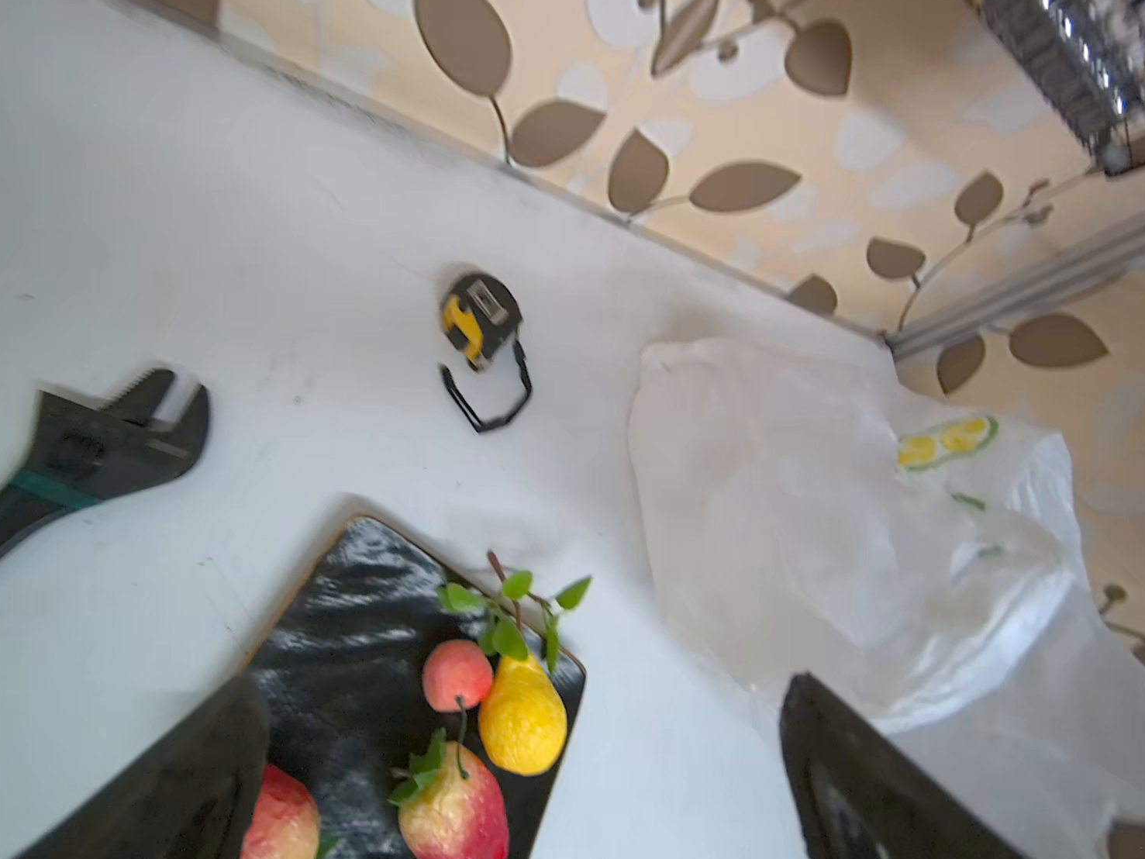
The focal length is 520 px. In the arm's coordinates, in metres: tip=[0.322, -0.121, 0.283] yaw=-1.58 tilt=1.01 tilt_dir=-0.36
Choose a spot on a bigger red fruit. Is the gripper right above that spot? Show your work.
Bigger red fruit: pixel (282, 842)
Where the gripper would land: (307, 691)
Offset right in the image ≈ -0.007 m
Offset up in the image ≈ -0.056 m
Image right, in the arm's axes = (cos(yaw), sin(yaw)) = (cos(-1.58), sin(-1.58)) = (-0.009, -1.000)
Image up, in the arm's axes = (-sin(yaw), cos(yaw)) = (1.000, -0.009)
Move = offset right × image right + offset up × image up = -0.007 × (-0.009, -1.000) + (-0.056) × (1.000, -0.009) = (-0.056, 0.008) m
Goal = tip + move = (0.322, -0.121) + (-0.056, 0.008) = (0.266, -0.113) m
Length of the move = √((-0.056)² + 0.008²) = 0.057 m
Lined up (within 0.02 m)? 0.057 ≥ 0.02, so no
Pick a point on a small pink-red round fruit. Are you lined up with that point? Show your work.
Small pink-red round fruit: pixel (458, 670)
Where the gripper would land: (307, 691)
Offset right in the image ≈ 0.078 m
Offset up in the image ≈ 0.010 m
Image right, in the arm's axes = (cos(yaw), sin(yaw)) = (cos(-1.58), sin(-1.58)) = (-0.009, -1.000)
Image up, in the arm's axes = (-sin(yaw), cos(yaw)) = (1.000, -0.009)
Move = offset right × image right + offset up × image up = 0.078 × (-0.009, -1.000) + 0.010 × (1.000, -0.009) = (0.009, -0.078) m
Goal = tip + move = (0.322, -0.121) + (0.009, -0.078) = (0.331, -0.199) m
Length of the move = √(0.009² + (-0.078)²) = 0.079 m
Lined up (within 0.02 m)? 0.079 ≥ 0.02, so no
